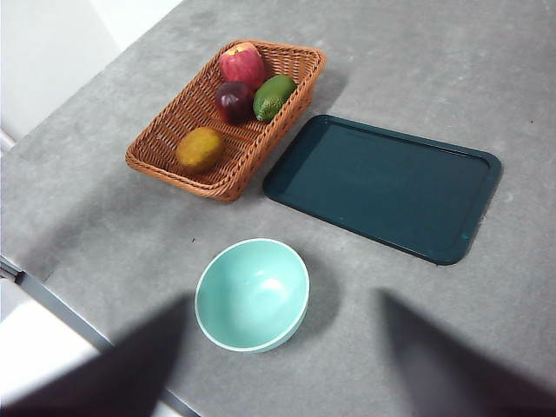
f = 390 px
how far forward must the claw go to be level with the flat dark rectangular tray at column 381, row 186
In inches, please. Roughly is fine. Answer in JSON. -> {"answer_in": 14}
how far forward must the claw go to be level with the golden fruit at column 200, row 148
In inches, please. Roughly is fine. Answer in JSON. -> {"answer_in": 17}
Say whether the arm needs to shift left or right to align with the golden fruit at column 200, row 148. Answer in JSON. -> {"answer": "left"}
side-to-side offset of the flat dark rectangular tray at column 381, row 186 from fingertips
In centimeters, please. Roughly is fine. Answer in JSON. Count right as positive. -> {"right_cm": 12}
